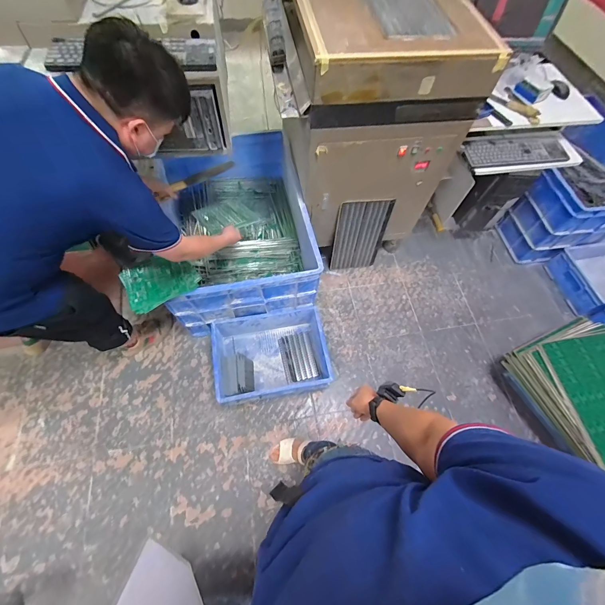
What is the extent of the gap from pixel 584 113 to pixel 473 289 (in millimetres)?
878

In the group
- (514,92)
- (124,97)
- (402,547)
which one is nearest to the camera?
(402,547)

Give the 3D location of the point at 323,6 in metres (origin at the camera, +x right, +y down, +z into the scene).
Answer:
(0.067, -0.929, 0.941)

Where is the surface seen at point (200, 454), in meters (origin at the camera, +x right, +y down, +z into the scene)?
(-0.433, 0.647, 1.273)

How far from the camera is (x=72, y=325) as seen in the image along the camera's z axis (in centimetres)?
104.4

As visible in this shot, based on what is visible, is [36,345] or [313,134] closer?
[313,134]

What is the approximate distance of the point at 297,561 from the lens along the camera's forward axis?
0.941ft

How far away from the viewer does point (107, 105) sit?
63.7 centimetres

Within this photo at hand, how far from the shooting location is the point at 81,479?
1221 mm

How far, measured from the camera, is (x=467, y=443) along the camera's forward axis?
302mm

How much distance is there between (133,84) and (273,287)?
2.419 ft

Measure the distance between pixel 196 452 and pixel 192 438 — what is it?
0.202 feet

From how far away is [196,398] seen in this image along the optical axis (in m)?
1.378

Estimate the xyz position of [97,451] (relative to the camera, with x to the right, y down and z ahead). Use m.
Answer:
(-0.867, 0.631, 1.266)

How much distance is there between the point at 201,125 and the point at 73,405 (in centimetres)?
130.4

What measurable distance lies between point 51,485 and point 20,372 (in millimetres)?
542

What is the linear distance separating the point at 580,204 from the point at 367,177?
3.346ft

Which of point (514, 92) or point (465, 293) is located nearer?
point (514, 92)

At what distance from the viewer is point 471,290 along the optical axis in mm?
1686

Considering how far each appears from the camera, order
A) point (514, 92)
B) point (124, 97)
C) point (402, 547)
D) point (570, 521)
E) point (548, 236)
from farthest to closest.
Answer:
point (548, 236) → point (514, 92) → point (124, 97) → point (402, 547) → point (570, 521)

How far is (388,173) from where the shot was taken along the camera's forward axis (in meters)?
1.237

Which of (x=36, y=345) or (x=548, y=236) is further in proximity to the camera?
(x=548, y=236)

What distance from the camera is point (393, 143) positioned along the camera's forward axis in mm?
1090
